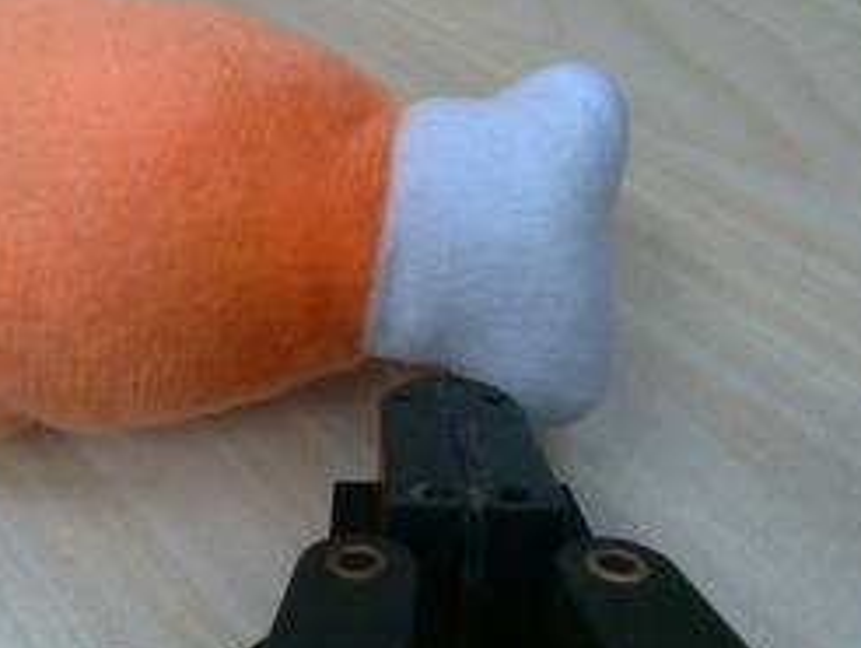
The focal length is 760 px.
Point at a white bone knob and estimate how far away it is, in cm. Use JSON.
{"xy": [512, 225], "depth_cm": 9.3}
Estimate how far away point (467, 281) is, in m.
0.092
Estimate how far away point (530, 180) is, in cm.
8.7
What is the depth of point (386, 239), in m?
0.103
